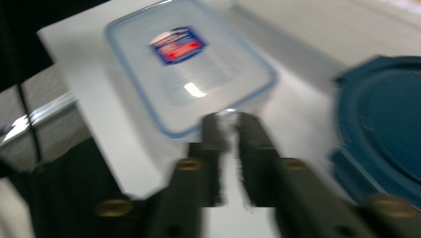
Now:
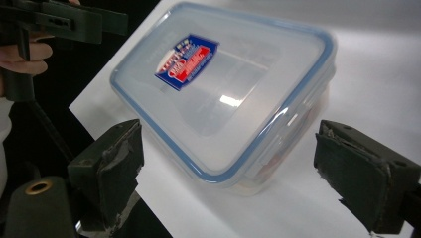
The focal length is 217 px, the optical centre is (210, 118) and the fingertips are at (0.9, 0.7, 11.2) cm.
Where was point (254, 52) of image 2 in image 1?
[229, 62]
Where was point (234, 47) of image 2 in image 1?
[218, 52]
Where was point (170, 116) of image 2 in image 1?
[151, 81]
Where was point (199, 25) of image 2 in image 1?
[198, 22]
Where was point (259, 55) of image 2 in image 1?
[231, 66]
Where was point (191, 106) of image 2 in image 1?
[169, 81]
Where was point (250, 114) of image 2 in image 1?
[208, 104]
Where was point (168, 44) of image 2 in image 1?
[168, 25]
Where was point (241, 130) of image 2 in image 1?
[198, 112]
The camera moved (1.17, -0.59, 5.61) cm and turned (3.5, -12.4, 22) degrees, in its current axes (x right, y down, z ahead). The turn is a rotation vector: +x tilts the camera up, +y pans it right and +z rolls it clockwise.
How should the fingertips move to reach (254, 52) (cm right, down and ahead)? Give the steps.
In image 1: (229, 62)
Lens distortion: small, but the shift is too small to rely on once the turn is undone
Depth: about 15.1 cm
Right of the camera = (x - centre x) * depth / focal length = (254 - 210) * 15.1 / 217 = 3.1 cm
Down from the camera = (y - centre y) * depth / focal length = (52 - 118) * 15.1 / 217 = -4.6 cm
Offset = (right, down, depth) - fingertips = (3.1, -4.6, 15.1) - (0.9, 0.7, 11.2) = (2.2, -5.3, 3.9) cm
Between the fingers? no
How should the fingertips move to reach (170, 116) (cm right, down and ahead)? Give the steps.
In image 1: (151, 81)
Lens distortion: small
With the camera's turn undone = (151, 81) rotated by (-3.5, 12.4, -22) degrees = (192, 110)
Disparity in x = 192 - 170 = 22 px
Pixels from centre = 192 - 210 = -18 px
Depth = (focal length * move right - pixels from centre * move ahead) / disparity = (217 * 1.17 - (-18) * 5.61) / 22 = (253.89 - (-100.98)) / 22 = 354.87 / 22 = 16.1 cm
Right of the camera = (x - centre x) * depth / focal length = (170 - 210) * 16.1 / 217 = -3.0 cm
Down from the camera = (y - centre y) * depth / focal length = (116 - 118) * 16.1 / 217 = -0.1 cm
Offset = (right, down, depth) - fingertips = (-3.0, -0.1, 16.1) - (0.9, 0.7, 11.2) = (-3.9, -0.8, 4.9) cm
Between the fingers? no
